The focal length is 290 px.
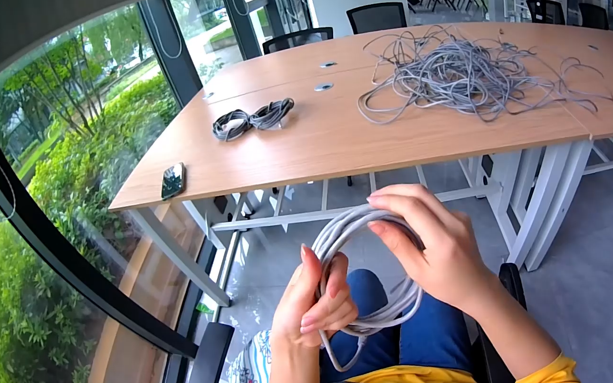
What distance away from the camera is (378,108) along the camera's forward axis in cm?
75.7

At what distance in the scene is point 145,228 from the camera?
0.975 metres

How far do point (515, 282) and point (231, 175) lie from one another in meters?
0.675

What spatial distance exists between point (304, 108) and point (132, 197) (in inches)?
24.33

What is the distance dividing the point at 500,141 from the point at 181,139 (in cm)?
101.5

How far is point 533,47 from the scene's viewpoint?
2.747 ft

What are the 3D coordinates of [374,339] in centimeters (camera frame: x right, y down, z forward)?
(13.4, 31.4, 54.8)

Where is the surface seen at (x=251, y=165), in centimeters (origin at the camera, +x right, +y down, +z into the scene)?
(-13.7, -6.5, 71.8)

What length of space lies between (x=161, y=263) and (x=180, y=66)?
103.5 cm

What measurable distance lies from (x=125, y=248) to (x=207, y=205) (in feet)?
2.196

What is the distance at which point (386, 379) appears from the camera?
43.3 centimetres

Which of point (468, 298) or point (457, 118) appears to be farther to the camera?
point (457, 118)

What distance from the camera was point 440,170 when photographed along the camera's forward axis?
2036mm

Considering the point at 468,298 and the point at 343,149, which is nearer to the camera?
the point at 468,298

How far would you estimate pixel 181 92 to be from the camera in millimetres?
1414

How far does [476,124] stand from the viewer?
599 millimetres

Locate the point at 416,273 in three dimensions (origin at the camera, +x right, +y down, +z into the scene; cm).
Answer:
(8.6, 6.7, 21.5)

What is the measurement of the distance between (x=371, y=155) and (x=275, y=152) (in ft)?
0.812

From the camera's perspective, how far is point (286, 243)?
1.582 m

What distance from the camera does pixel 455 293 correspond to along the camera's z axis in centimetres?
20.5
